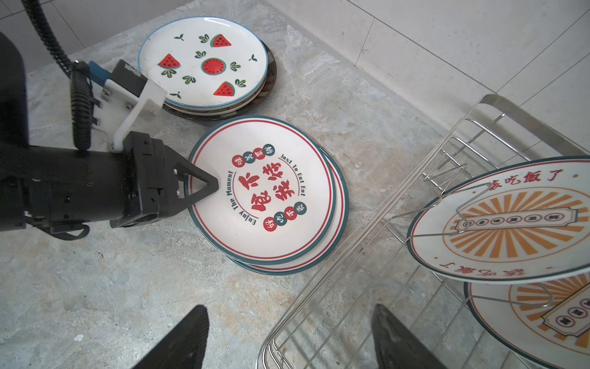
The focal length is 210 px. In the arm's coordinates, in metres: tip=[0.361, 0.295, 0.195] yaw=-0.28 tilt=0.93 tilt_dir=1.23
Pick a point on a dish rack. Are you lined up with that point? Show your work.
Dish rack: pixel (320, 335)
Going straight down, the gripper lands at: (270, 313)
Error right in the picture ≈ 0.060 m
Error up in the picture ≈ -0.022 m
Picture right, in the arm's axes = (cos(yaw), sin(yaw)) = (cos(-0.28), sin(-0.28)) = (0.961, -0.276)
Picture up, in the arm's axes = (-sin(yaw), cos(yaw)) = (0.276, 0.961)
Move = error right · picture right + error up · picture up = 0.060 · (0.961, -0.276) + (-0.022) · (0.276, 0.961) = (0.052, -0.038) m
Target = tip + move = (0.361, 0.295) + (0.052, -0.038) = (0.413, 0.257) m
Length of the move = √(0.052² + (-0.038)²) = 0.064 m
Lined up (within 0.02 m)? 0.064 ≥ 0.02, so no
